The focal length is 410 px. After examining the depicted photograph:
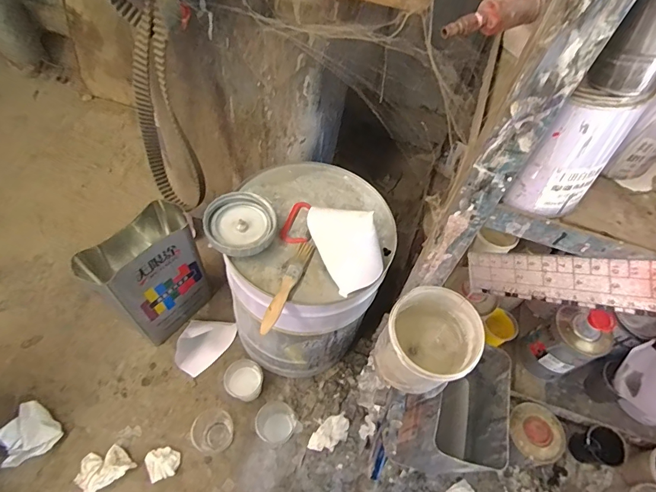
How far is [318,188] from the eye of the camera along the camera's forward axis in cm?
67.1

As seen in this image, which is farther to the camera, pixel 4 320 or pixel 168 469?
pixel 4 320

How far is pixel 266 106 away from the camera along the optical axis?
680 mm

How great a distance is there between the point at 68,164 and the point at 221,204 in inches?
28.98

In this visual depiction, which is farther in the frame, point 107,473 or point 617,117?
point 107,473

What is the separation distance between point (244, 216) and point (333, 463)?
487mm

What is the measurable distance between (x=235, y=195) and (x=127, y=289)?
26.7 centimetres

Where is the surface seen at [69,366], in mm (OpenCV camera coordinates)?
(-513, 239, 812)

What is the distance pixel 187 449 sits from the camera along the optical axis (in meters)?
0.741

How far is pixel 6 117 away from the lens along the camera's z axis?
3.823ft

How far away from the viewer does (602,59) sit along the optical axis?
0.307m

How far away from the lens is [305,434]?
76.9 cm

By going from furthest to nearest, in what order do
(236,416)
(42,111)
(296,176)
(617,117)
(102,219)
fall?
1. (42,111)
2. (102,219)
3. (236,416)
4. (296,176)
5. (617,117)

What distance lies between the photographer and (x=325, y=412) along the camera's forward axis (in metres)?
0.790

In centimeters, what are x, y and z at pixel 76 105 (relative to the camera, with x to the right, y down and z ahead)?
(-73.2, -40.8, 118.9)

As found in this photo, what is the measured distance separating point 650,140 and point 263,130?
0.540 meters

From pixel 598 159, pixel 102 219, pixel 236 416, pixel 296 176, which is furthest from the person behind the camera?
pixel 102 219

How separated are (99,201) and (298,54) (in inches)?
28.21

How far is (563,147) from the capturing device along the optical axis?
34.5 cm

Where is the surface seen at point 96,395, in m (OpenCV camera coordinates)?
(-0.443, 0.287, 0.784)

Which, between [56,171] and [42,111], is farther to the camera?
[42,111]

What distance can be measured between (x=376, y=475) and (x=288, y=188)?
0.438 meters

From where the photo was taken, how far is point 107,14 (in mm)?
1079
